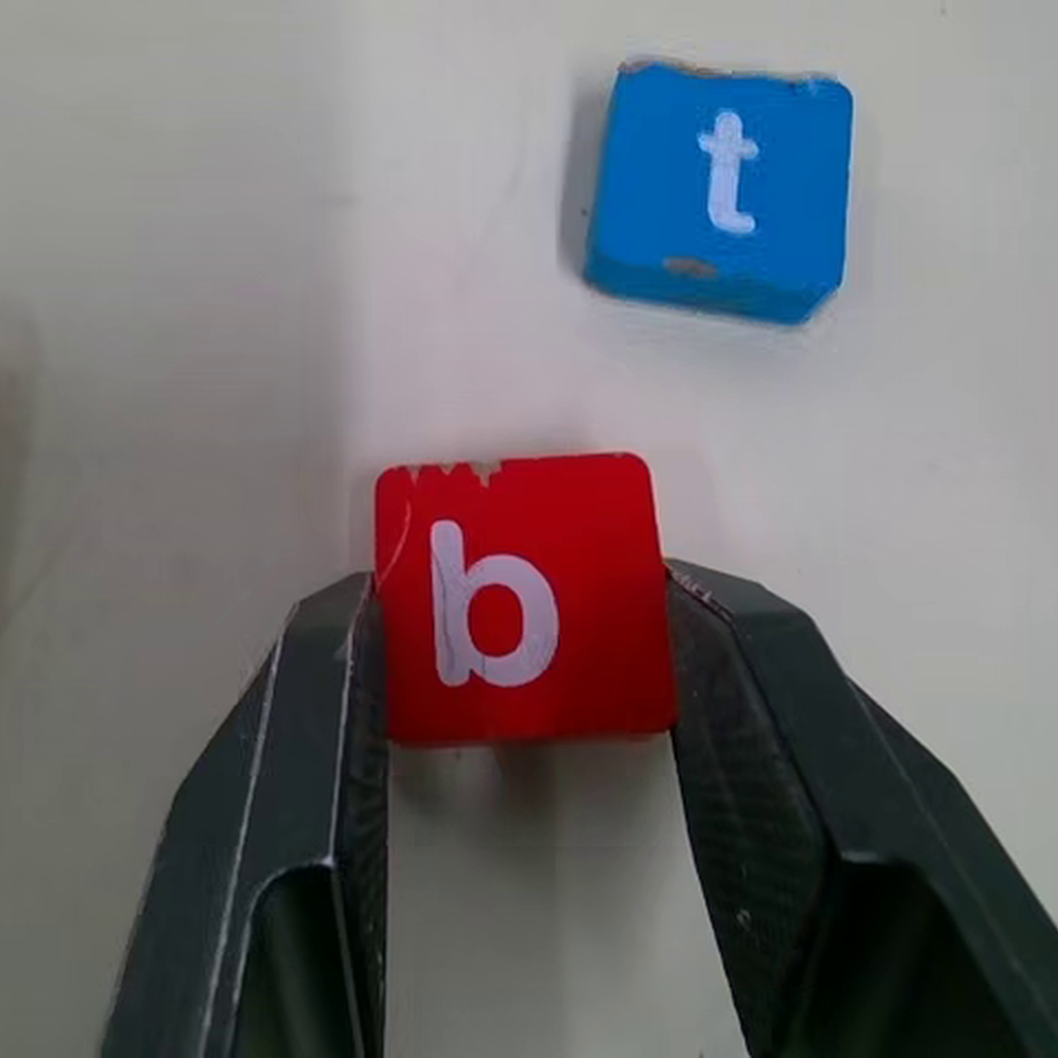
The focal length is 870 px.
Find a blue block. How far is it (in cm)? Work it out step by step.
Pixel: (726, 170)
Edges: (601, 181), (844, 204)
Size in pixels = sqrt((844 - 601)^2 + (204 - 181)^2) = 244 px
Actual size ≈ 3.1 cm
Distance = focal length * actual size / size in pixels = 870 * 3.1 / 244 = 11.1 cm
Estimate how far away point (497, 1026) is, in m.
0.092
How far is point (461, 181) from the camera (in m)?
0.121
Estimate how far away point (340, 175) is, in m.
0.121
